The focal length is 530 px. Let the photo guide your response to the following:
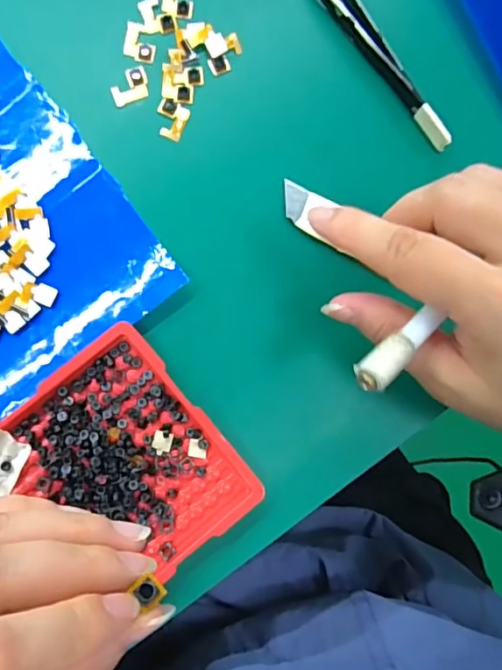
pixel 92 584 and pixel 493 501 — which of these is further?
pixel 493 501

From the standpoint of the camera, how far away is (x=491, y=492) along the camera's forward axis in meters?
0.252

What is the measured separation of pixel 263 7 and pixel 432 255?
16.7cm

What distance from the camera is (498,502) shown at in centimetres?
24.7

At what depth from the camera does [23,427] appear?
0.225 metres

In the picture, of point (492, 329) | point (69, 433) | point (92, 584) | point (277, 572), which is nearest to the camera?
point (92, 584)

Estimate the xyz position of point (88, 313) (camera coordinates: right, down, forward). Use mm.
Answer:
(-75, -9, 238)

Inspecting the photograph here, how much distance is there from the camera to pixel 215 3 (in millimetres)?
264

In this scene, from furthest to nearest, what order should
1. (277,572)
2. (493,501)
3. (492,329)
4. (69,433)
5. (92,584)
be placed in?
(277,572) → (493,501) → (69,433) → (492,329) → (92,584)

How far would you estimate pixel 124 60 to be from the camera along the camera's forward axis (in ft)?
0.835

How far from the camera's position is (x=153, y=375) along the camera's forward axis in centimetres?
23.5

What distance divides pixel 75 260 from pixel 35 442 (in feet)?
0.276

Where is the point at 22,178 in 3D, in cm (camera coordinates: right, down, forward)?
(-10.5, -7.1, 24.0)

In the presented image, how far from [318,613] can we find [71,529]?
0.190m

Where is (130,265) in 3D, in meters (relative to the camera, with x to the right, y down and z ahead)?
(-0.056, -0.031, 0.243)

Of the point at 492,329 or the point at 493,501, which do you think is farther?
the point at 493,501

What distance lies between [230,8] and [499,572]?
0.455m

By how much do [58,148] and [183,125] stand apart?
0.059 meters

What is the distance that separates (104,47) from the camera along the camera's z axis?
0.254 meters

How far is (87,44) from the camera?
0.253 m

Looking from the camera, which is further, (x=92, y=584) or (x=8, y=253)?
(x=8, y=253)

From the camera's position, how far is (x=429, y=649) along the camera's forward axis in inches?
10.45

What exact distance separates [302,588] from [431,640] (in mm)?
75
